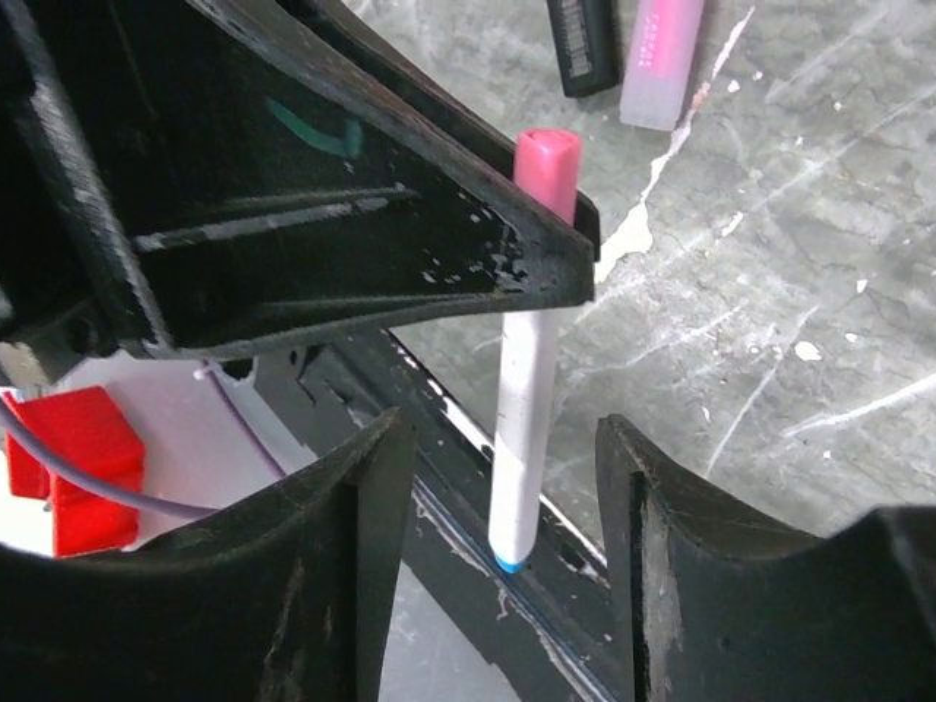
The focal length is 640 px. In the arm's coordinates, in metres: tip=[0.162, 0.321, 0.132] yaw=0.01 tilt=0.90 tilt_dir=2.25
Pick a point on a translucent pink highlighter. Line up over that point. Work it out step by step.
Translucent pink highlighter: pixel (664, 57)
Where the gripper would land: (513, 424)
Gap right in the image ≈ -0.017 m (as if seen from straight overhead; perspective puts the point's pixel right of the landing spot)
Gap up in the image ≈ 0.102 m
Image right, in the arm's axes = (cos(yaw), sin(yaw)) = (cos(0.01), sin(0.01)) = (1.000, 0.010)
Image up, in the arm's axes = (-sin(yaw), cos(yaw)) = (-0.010, 1.000)
Move = gap right · image right + gap up · image up = -0.017 · (1.000, 0.010) + 0.102 · (-0.010, 1.000) = (-0.018, 0.102) m
Goal = tip + move = (0.162, 0.321) + (-0.018, 0.102) = (0.144, 0.423) m
Distance to move = √((-0.018)² + 0.102²) = 0.104 m
Lined up before the move (within 0.02 m)? 0.104 ≥ 0.02, so no
